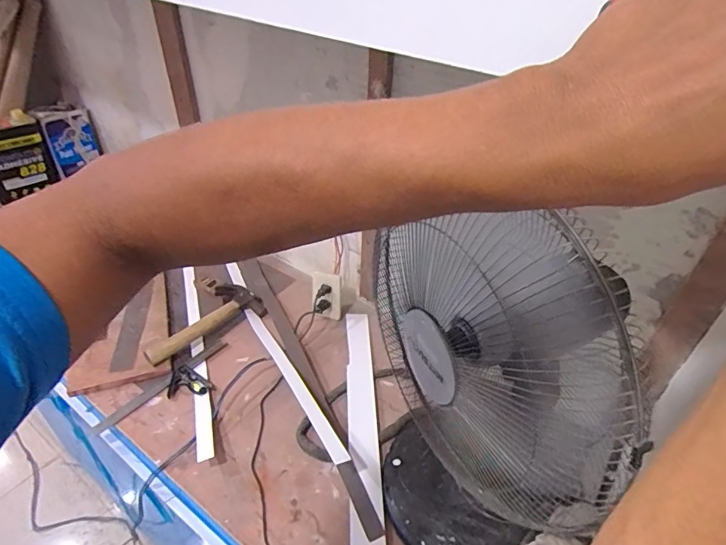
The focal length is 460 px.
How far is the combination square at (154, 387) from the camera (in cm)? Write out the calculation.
Opposite edges: (93, 433), (222, 341)
Real size: about 32.4 cm
Apparent size = sqrt((222 - 93)^2 + (433 - 341)^2) = 158 px
Distance from the camera = focal length * real size / apparent size = 460 * 32.4 / 158 = 94.3 cm
